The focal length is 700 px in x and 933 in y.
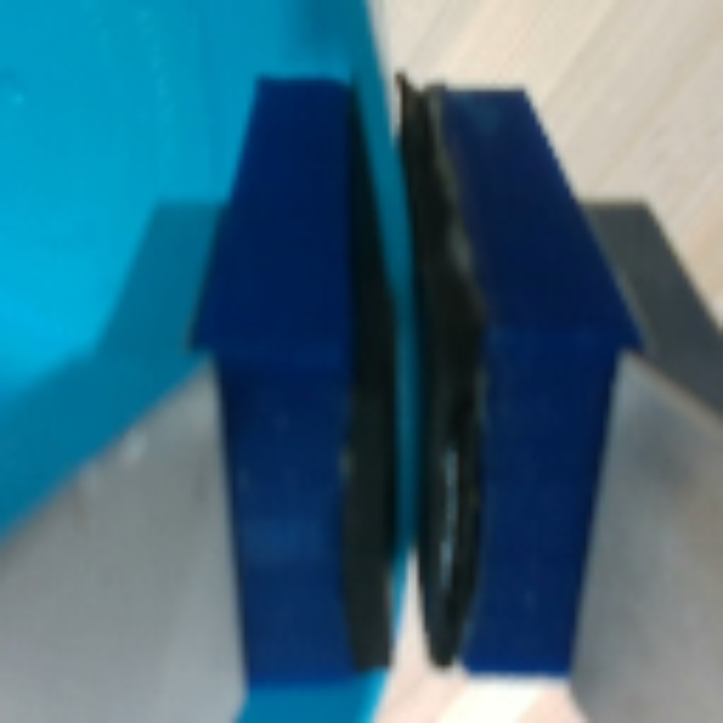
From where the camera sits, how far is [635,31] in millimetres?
234

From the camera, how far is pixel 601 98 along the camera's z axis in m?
0.239

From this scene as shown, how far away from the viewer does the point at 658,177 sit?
0.256 metres

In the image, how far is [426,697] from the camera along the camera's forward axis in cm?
32.5

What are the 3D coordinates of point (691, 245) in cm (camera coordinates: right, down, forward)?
(12.6, -3.3, 27.0)

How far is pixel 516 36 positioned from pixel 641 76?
4.8cm

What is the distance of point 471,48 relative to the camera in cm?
22.2

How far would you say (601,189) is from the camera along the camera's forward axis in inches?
9.92

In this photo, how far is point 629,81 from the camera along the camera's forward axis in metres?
0.239

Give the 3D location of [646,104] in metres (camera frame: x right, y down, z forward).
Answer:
(0.099, -0.066, 0.244)

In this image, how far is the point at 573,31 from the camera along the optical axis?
0.228 metres

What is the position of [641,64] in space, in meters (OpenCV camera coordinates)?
(0.094, -0.075, 0.238)

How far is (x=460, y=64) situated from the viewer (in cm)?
22.3
